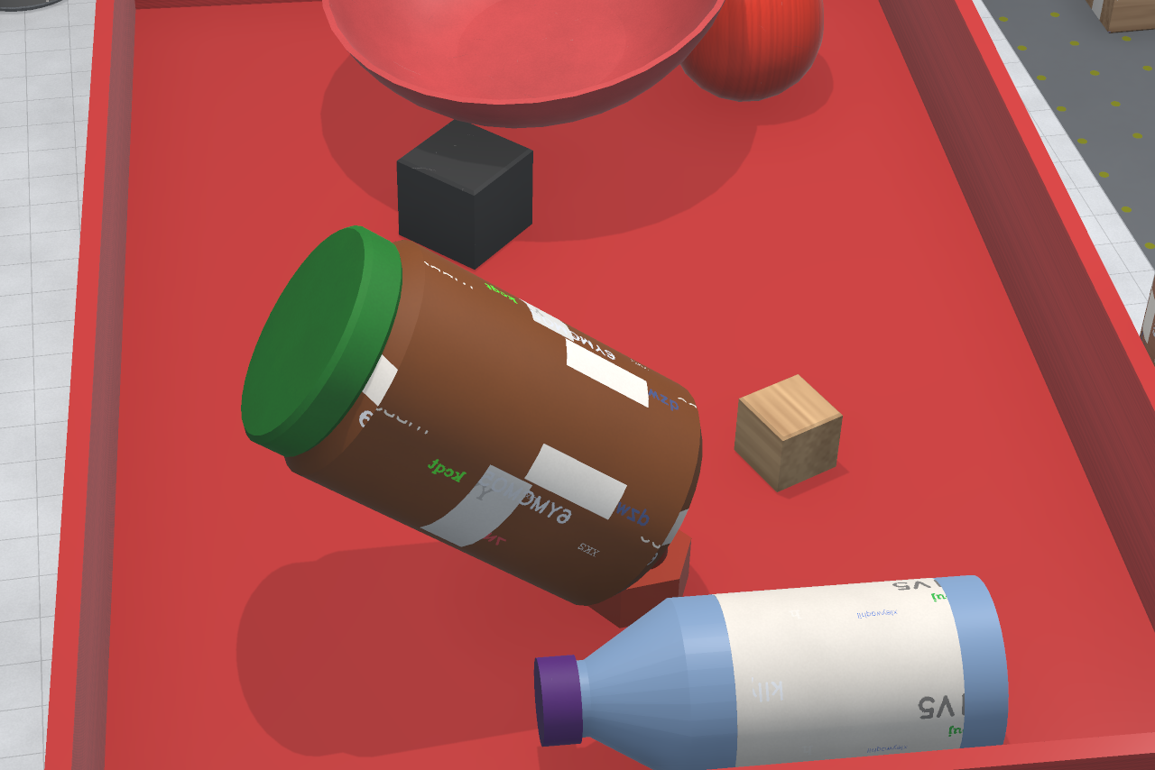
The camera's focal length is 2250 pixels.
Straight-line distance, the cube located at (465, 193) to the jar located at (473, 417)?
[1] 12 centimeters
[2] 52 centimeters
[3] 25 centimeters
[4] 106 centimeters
3

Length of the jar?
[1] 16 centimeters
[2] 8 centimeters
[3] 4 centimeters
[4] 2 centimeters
1

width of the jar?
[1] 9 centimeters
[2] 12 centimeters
1

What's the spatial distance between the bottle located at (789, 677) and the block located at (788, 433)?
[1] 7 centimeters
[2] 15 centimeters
2

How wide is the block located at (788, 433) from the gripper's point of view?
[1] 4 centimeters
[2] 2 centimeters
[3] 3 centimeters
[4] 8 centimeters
1

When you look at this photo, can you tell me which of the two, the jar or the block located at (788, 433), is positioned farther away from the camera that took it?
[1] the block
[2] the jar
1

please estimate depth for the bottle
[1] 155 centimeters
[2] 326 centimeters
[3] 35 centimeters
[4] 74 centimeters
4

